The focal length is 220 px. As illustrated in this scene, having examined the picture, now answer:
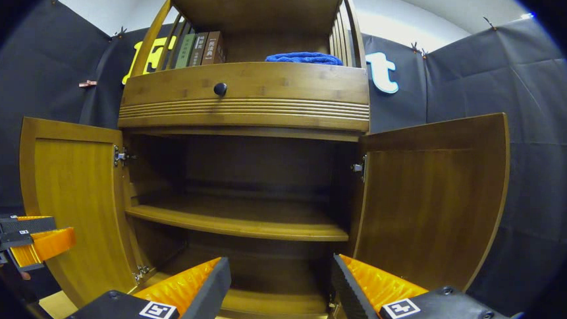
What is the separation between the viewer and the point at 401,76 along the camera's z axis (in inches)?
37.40

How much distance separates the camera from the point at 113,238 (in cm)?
36.7

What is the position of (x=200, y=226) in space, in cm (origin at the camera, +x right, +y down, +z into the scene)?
(-18.1, 16.5, 41.4)

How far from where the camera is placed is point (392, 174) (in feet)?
0.94

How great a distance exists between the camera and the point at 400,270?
0.738 ft

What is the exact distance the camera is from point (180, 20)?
0.59 m

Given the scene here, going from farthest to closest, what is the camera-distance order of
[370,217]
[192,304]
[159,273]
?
1. [159,273]
2. [370,217]
3. [192,304]

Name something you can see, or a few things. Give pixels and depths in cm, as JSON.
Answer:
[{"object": "blue cloth", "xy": [303, 58], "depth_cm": 45.7}]

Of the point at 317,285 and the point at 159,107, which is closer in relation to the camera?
the point at 159,107

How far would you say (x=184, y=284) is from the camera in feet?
0.30

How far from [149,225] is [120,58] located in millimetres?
982

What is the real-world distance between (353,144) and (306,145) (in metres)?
0.35

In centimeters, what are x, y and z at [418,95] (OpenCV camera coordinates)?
(75.0, -40.8, 95.0)

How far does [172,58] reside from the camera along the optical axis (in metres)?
0.60

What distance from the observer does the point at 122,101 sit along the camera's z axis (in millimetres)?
388

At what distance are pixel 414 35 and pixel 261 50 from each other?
113.7cm

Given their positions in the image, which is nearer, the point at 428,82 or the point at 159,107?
the point at 159,107

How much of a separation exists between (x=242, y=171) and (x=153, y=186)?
1.121ft
